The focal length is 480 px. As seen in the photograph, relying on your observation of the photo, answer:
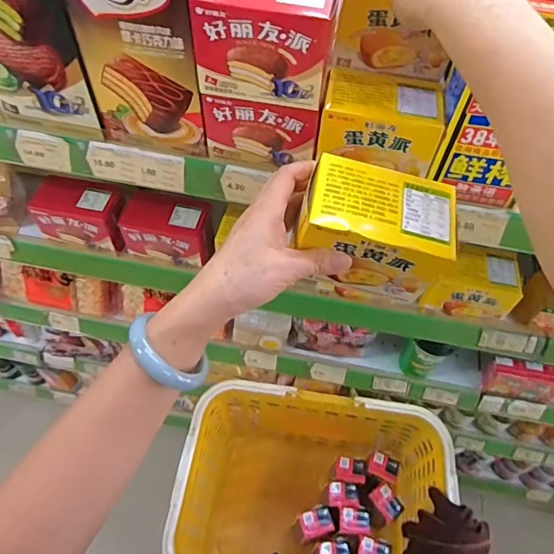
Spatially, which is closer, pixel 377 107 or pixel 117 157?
pixel 377 107

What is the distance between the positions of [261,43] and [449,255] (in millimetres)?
212

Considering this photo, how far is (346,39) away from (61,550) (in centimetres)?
44.6

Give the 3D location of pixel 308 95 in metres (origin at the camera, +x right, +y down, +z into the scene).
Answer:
(0.027, -0.154, 0.385)

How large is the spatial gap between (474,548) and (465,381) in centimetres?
23.8

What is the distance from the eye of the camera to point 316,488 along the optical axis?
103.1 centimetres

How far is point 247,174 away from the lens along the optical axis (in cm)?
48.2

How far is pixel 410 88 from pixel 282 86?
4.91 inches

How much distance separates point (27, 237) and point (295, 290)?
392mm

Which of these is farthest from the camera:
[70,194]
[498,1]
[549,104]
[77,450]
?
[70,194]

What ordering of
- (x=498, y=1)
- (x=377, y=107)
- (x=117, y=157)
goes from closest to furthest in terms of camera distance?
(x=498, y=1)
(x=377, y=107)
(x=117, y=157)

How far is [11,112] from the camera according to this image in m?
0.49

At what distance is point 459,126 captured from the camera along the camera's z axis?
15.22 inches

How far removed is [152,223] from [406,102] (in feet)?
1.20

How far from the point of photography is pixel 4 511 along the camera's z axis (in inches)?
13.63

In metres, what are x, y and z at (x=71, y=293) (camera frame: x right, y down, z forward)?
(-0.366, 0.022, 0.890)

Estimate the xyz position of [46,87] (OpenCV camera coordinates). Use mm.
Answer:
(-216, -180, 439)

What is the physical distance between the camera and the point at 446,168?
427 mm

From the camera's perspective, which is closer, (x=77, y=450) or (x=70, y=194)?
(x=77, y=450)

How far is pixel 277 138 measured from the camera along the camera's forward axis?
1.432 feet

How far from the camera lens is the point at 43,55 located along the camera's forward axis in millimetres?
410

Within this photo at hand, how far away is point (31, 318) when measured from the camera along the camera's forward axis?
948mm

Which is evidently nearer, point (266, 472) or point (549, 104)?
point (549, 104)
